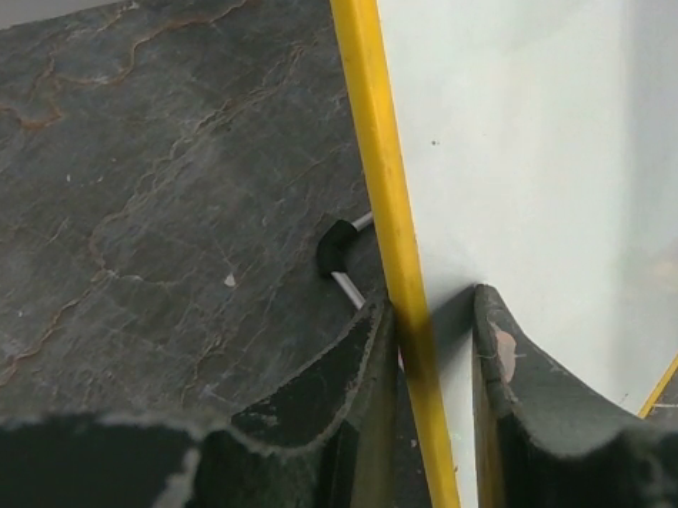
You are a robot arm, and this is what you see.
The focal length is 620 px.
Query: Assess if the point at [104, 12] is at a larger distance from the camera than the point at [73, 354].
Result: Yes.
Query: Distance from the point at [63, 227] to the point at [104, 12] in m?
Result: 0.095
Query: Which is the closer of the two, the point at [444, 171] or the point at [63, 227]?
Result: point at [444, 171]
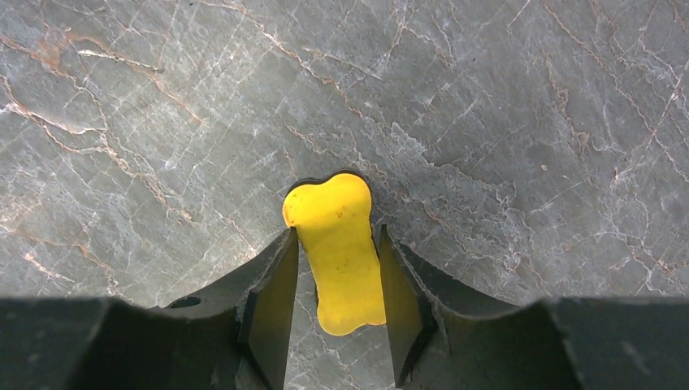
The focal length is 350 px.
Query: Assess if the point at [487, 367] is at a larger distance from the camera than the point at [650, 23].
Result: No.
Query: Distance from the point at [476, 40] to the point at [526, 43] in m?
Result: 0.023
